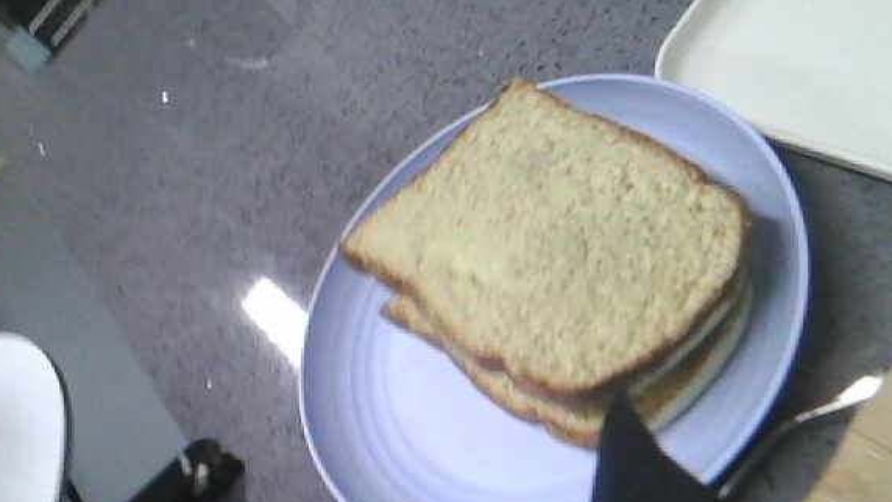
### Rotating the image by a half turn, which half holds the white tray near (788, 36), left or right?
A: left
B: right
A

### Splitting the image down the middle, would the right piece hold less or more of the white tray near (788, 36) than the left piece?
A: less
B: more
B

